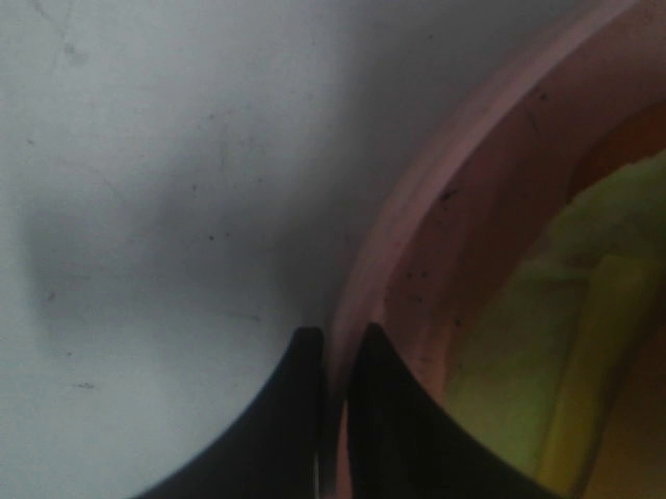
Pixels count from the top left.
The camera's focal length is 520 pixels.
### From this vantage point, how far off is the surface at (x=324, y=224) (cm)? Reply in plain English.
11.8 centimetres or so.

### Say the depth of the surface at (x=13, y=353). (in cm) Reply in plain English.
The surface at (x=13, y=353) sits about 11.9 centimetres away.

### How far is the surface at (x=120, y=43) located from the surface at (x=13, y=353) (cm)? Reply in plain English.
About 7.4 centimetres, straight-line.

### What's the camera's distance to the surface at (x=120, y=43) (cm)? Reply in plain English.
That's 9.9 centimetres.

